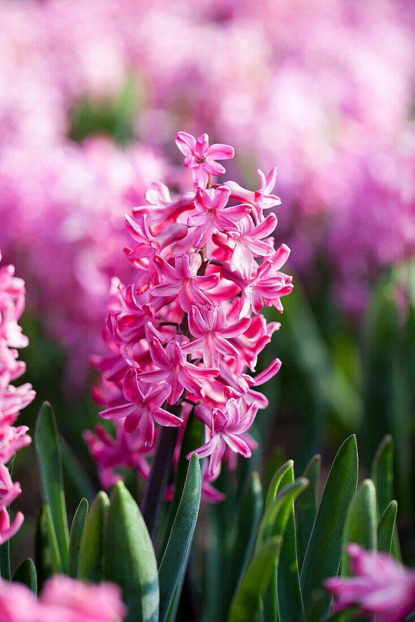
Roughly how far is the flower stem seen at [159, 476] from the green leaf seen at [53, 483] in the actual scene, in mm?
About 69 mm
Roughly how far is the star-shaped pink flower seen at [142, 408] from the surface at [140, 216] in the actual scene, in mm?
About 88 mm
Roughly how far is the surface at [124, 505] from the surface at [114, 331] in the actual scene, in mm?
About 80 mm
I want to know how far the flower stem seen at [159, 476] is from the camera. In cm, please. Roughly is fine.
About 46 cm
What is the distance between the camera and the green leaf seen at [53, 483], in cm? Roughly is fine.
About 50 cm
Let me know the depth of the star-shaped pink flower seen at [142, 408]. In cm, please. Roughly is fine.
About 44 cm
